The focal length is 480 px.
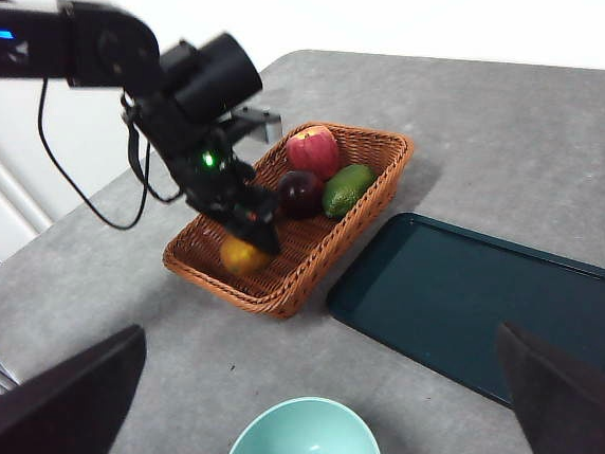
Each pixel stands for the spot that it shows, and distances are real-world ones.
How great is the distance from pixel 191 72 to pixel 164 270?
12.07 inches

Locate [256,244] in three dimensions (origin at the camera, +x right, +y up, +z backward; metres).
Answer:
(-0.049, -0.019, -0.515)

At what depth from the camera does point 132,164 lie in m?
0.45

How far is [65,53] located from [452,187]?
0.43m

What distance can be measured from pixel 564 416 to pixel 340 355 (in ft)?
1.25

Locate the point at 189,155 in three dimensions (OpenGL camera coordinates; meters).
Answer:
(-0.101, 0.065, -0.433)

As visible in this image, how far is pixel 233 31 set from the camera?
3.790ft

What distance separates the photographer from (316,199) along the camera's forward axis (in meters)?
0.58

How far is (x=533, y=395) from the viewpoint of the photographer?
0.10 metres

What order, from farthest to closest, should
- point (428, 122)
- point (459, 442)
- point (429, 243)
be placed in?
point (428, 122) > point (429, 243) > point (459, 442)

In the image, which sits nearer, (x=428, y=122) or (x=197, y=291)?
(x=197, y=291)

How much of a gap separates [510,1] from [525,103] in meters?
0.16

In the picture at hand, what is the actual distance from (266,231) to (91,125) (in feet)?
3.85

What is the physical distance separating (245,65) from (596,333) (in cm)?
37.7

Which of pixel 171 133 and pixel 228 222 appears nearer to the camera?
pixel 171 133

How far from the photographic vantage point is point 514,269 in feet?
1.53

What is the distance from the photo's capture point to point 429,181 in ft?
1.99

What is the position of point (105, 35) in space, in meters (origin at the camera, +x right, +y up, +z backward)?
(-0.148, 0.144, -0.365)

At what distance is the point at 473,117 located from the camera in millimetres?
674

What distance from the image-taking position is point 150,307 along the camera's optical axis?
59.2cm

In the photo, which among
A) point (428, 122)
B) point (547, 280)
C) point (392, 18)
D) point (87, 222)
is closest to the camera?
point (547, 280)

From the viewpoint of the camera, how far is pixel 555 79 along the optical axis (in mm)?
681

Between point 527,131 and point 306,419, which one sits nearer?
point 306,419
